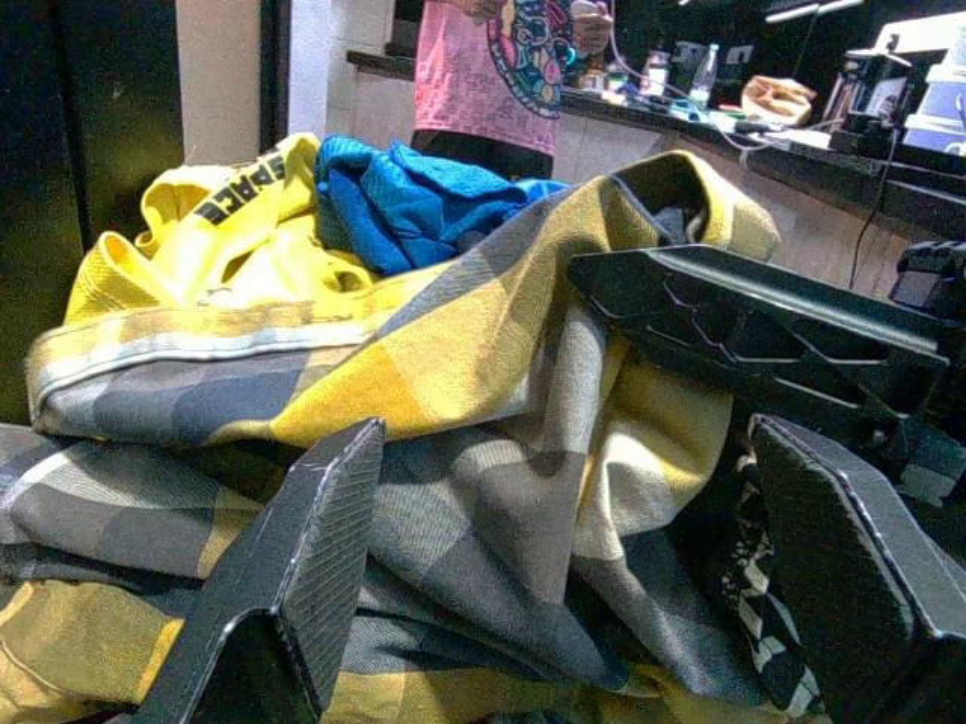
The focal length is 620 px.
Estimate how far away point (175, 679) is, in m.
0.061
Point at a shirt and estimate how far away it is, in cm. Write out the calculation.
Location: (488, 79)
Edge pixels: (418, 57), (561, 78)
Size in the image = sqrt((561 - 418)**2 + (78 - 57)**2) = 145 px
Actual size ~ 27.9 cm
Distance from the camera = focal length * actual size / size in the image = 620 * 27.9 / 145 = 119.3 cm
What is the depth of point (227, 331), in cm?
20.2
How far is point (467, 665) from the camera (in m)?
0.163
